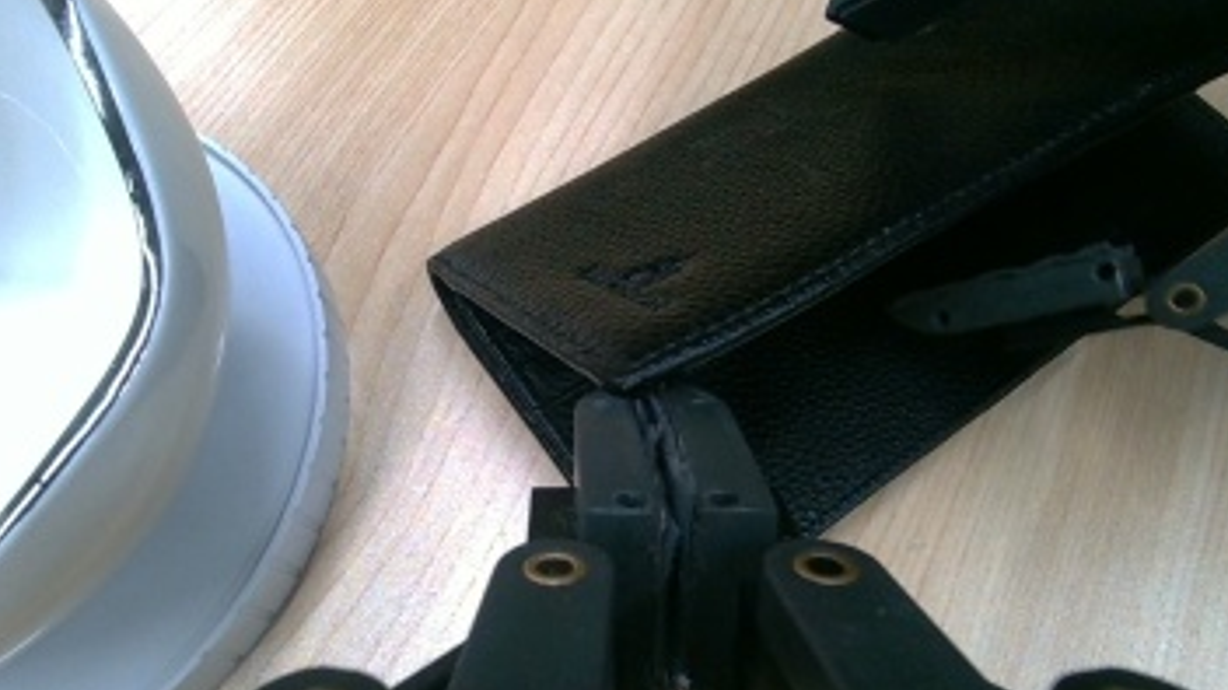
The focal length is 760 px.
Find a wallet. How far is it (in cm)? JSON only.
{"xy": [984, 148], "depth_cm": 12.4}
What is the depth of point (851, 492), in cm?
16.2
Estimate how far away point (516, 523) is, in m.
0.165
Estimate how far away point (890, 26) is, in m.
0.143
